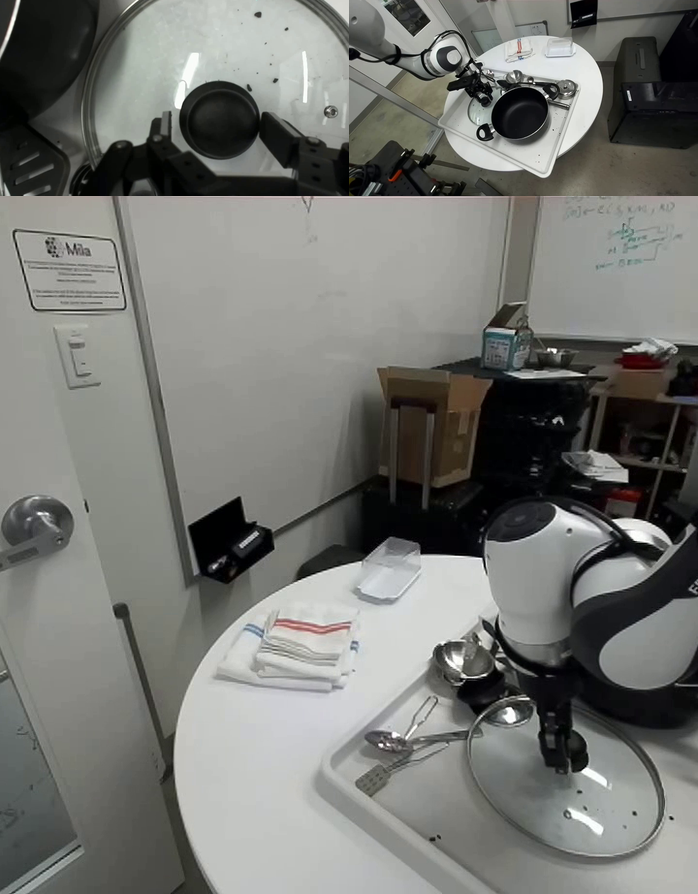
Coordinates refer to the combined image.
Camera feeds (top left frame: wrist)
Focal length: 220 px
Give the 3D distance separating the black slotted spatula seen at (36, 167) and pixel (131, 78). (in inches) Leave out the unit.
4.9

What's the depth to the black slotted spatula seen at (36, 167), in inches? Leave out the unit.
8.3

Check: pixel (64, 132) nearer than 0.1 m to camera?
No

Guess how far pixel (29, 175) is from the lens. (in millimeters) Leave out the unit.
215

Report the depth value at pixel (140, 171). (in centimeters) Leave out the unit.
11.6

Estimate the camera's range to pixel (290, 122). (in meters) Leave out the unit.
0.190

